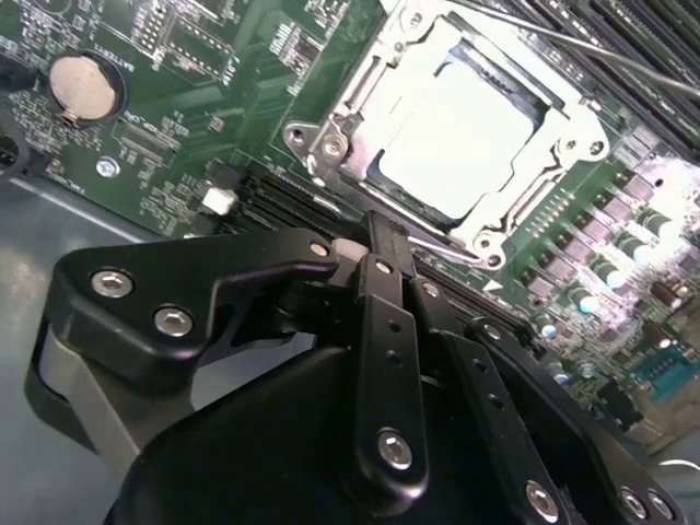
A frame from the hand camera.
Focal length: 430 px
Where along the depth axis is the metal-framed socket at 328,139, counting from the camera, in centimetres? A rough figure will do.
15 cm
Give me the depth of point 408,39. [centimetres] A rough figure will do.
14 cm
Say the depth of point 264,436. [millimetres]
64 mm
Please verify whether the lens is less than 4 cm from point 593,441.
No
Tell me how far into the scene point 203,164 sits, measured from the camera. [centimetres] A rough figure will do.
16 cm
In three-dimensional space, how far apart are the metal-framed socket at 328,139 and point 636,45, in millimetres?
107 mm
